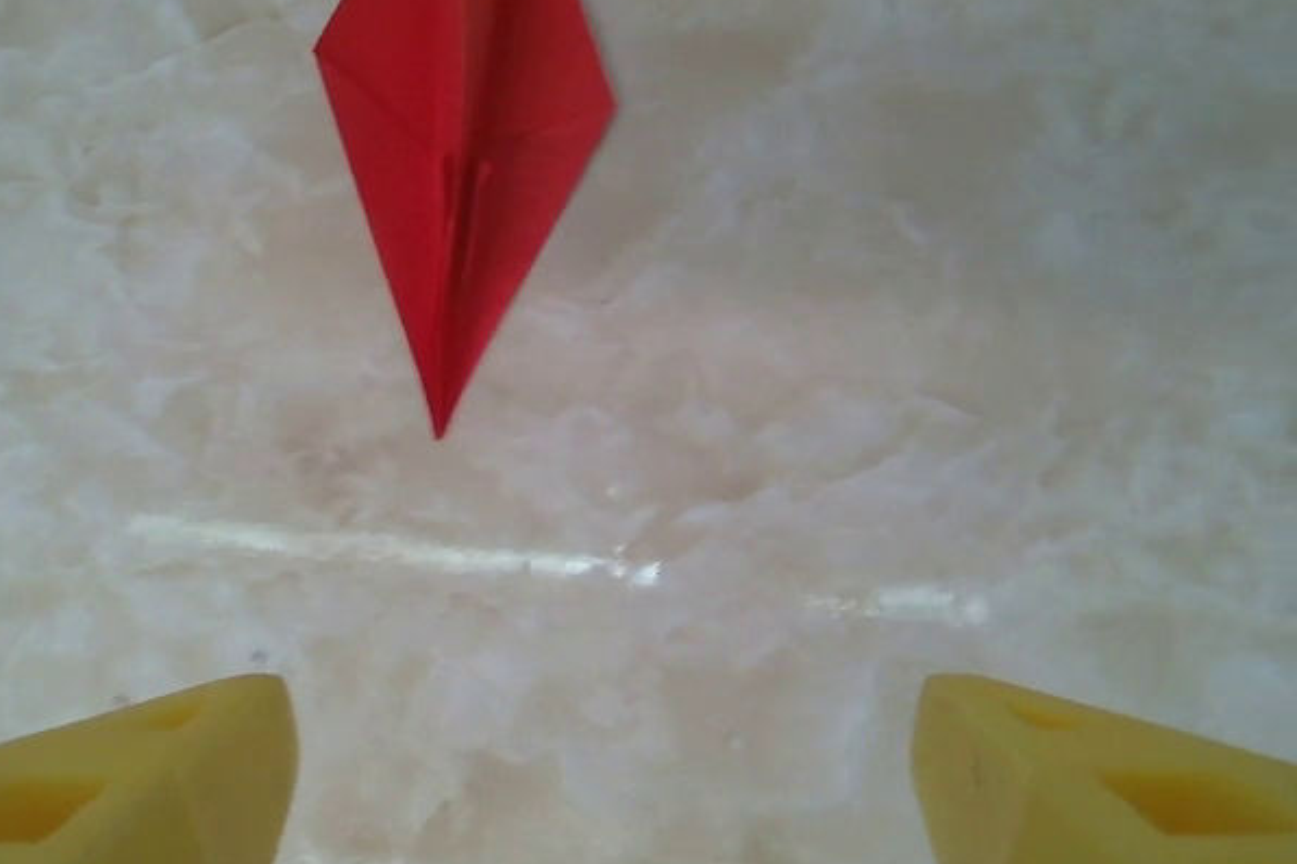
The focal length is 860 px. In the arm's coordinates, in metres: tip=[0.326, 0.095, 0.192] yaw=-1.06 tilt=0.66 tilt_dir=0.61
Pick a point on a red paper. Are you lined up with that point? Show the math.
Red paper: at (462, 72)
Spot straight below the gripper: (646, 622)
Gap right in the image ≈ -0.058 m
Gap up in the image ≈ 0.177 m
Image right, in the arm's axes = (cos(yaw), sin(yaw)) = (cos(-1.06), sin(-1.06)) = (0.489, -0.872)
Image up, in the arm's axes = (-sin(yaw), cos(yaw)) = (0.872, 0.489)
Move = gap right · image right + gap up · image up = -0.058 · (0.489, -0.872) + 0.177 · (0.872, 0.489) = (0.126, 0.137) m
New position = tip + move = (0.326, 0.095) + (0.126, 0.137) = (0.452, 0.232) m
Distance to move = √(0.126² + 0.137²) = 0.186 m
Lined up (within 0.02 m)? 0.186 ≥ 0.02, so no
